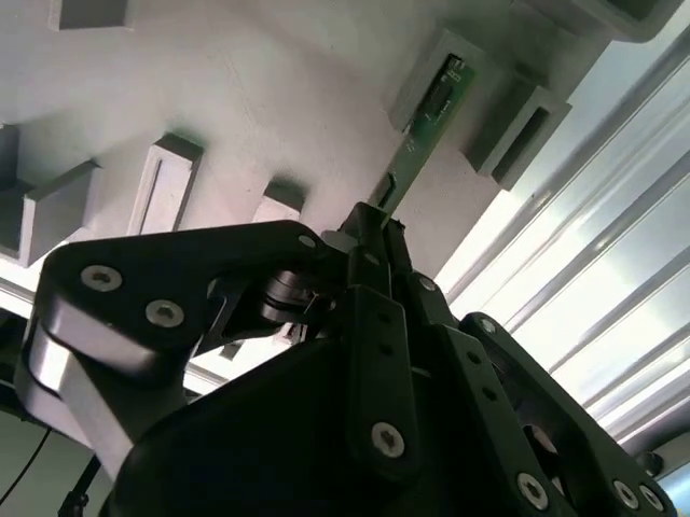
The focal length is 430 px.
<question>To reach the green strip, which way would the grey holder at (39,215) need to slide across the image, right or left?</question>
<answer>right</answer>
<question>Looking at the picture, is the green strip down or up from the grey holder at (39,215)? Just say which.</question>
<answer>up</answer>
